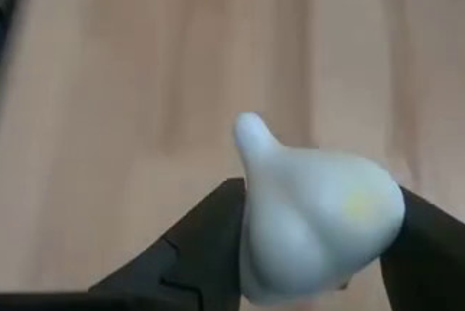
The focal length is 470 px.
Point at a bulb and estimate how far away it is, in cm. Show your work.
Location: (308, 217)
Edges: (244, 208), (403, 203)
Span in pixels = sqrt((403 - 244)^2 + (208 - 203)^2) = 159 px
Actual span: about 3.1 cm
Distance from the camera = focal length * actual span / span in pixels = 470 * 3.1 / 159 = 9.2 cm
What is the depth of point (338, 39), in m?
0.24
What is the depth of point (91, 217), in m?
0.23
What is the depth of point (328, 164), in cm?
9.1
